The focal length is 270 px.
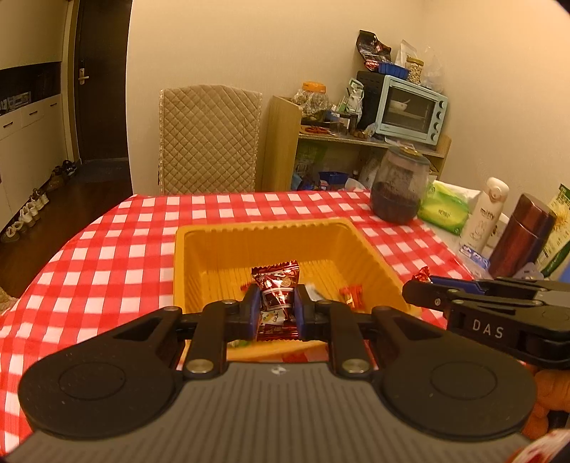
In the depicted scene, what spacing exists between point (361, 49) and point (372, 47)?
67 mm

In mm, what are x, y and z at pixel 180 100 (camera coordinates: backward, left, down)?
(-939, 392, -503)

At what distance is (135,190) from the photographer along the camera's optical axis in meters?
1.31

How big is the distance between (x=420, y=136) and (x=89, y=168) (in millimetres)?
3069

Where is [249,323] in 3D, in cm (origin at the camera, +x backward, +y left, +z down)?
(-9.6, 1.1, 3.7)

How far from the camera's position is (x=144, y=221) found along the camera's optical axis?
0.47 meters

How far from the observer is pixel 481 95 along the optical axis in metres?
0.91

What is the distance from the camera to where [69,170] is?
2.11 metres

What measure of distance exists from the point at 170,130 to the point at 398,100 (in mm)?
1065

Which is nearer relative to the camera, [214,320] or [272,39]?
[214,320]

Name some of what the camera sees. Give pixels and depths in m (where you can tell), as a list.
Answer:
- yellow plastic basket (200,242): 0.371 m
- dark red snack packet (276,285): 0.147 m
- brown flask (522,235)

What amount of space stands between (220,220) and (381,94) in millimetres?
1006

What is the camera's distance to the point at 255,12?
3.217 ft

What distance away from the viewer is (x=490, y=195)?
0.45 metres

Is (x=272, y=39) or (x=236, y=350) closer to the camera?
(x=236, y=350)

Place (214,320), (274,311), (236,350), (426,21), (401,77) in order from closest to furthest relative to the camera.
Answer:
(214,320) < (274,311) < (236,350) < (401,77) < (426,21)

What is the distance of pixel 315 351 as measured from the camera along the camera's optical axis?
0.29 meters

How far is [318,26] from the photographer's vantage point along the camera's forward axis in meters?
1.08
